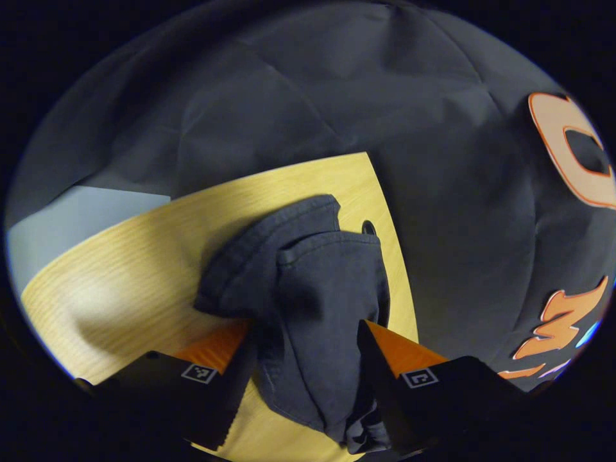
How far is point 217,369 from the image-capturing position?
0.219ft

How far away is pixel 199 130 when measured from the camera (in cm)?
42.9

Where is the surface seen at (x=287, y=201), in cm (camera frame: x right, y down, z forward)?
(-2.0, -3.2, 19.6)

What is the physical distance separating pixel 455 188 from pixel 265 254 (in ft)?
1.323

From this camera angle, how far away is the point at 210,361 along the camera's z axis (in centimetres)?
7.3

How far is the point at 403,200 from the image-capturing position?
1.442 ft

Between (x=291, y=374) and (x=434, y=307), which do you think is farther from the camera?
(x=434, y=307)

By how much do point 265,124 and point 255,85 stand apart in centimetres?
12.5

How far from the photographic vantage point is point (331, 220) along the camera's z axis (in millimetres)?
234

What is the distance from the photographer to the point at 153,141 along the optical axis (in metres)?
0.433

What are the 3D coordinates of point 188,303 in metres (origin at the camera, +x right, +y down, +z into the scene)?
(-0.076, 0.051, 0.107)

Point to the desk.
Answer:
(115, 282)

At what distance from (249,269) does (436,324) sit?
0.628 m

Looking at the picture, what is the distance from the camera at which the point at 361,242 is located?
0.269 meters

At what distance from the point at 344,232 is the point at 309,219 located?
0.185 ft

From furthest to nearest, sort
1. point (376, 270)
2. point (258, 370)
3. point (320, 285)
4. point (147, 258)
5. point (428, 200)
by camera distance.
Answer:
1. point (428, 200)
2. point (376, 270)
3. point (320, 285)
4. point (258, 370)
5. point (147, 258)

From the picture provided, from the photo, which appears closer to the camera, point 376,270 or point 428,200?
point 376,270

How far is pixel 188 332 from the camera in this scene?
0.330 feet
